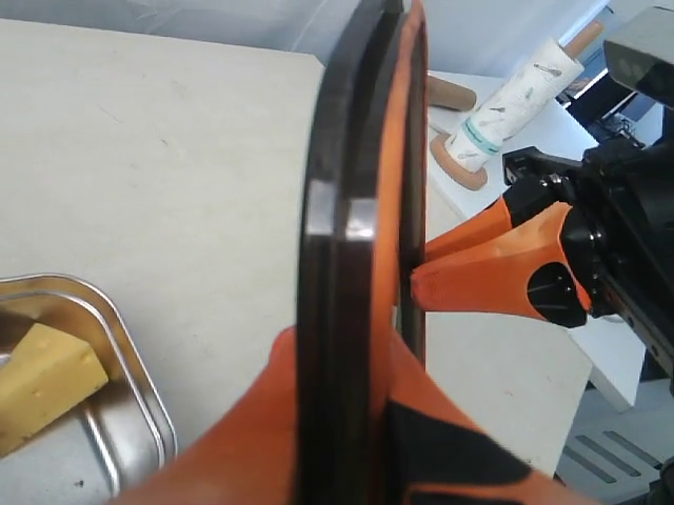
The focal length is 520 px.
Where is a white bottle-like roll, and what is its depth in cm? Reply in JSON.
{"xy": [551, 71], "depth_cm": 84.4}
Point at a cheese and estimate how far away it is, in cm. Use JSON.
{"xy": [53, 370], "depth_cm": 30.4}
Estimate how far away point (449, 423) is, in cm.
7.7
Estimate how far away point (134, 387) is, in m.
0.328
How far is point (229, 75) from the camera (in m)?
0.744
